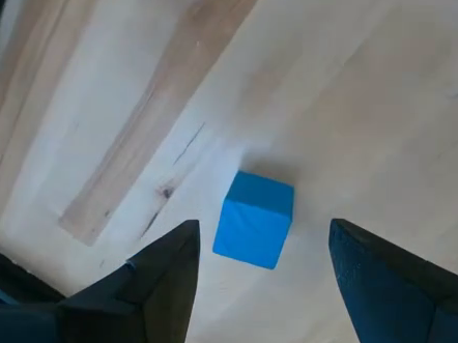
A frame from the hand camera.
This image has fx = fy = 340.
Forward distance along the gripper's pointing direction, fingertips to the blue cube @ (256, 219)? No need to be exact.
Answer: 3 cm
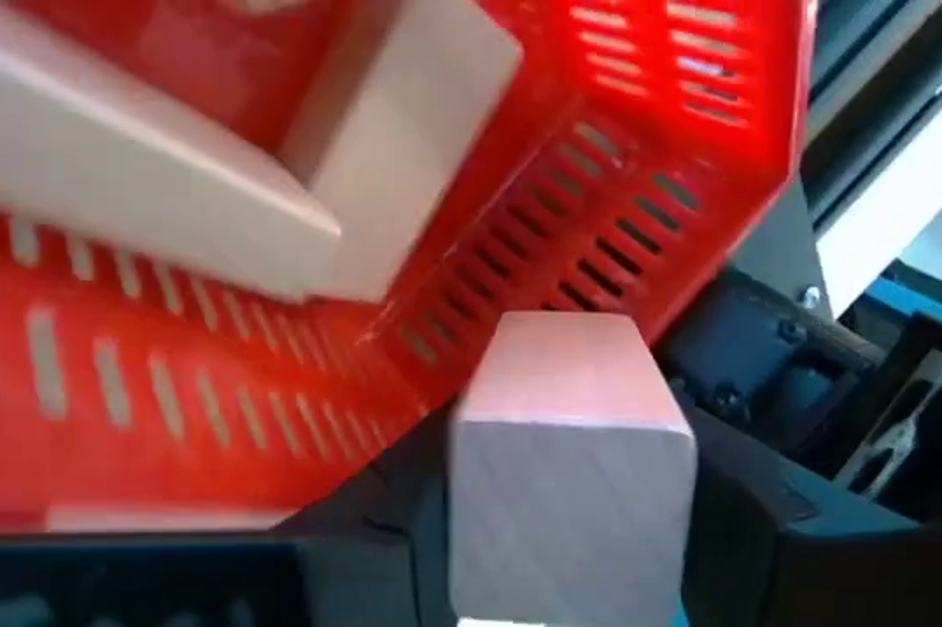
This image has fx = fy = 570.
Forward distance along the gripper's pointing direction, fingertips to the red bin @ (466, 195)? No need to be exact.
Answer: 6 cm
